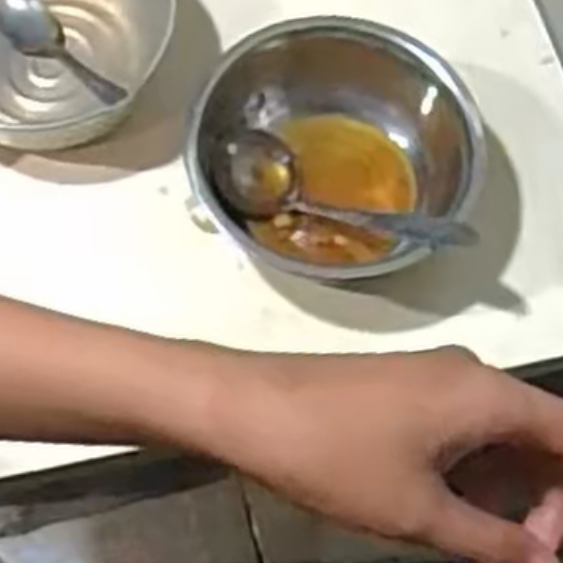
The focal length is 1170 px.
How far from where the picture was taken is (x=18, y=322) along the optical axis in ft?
1.318

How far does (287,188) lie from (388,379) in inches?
16.22

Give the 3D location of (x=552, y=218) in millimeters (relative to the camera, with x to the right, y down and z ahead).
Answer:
(182, -43, 801)

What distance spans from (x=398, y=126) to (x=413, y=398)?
418 millimetres

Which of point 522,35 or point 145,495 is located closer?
point 522,35

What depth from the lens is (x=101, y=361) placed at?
0.390m

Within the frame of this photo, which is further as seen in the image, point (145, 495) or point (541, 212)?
point (145, 495)

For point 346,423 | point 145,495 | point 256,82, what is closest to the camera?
point 346,423

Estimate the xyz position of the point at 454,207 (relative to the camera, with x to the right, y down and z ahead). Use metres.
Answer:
(0.105, -0.045, 0.717)

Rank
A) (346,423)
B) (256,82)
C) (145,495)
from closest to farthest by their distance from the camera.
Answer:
(346,423), (256,82), (145,495)

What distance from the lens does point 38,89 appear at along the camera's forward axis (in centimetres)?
83.0

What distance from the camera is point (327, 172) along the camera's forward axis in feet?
2.638

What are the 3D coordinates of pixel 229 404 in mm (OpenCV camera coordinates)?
(-17, 40, 385)

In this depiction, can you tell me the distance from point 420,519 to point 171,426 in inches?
3.40

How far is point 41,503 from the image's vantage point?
1444 mm

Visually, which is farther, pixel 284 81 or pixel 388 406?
pixel 284 81

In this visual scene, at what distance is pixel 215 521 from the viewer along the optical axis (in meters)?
1.452

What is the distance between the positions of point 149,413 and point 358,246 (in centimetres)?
41.0

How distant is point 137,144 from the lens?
2.645 ft

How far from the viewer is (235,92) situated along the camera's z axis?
79.5 cm

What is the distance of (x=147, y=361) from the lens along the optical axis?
39.0cm

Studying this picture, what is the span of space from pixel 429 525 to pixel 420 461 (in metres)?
0.022

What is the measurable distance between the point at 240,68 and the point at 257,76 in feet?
0.044
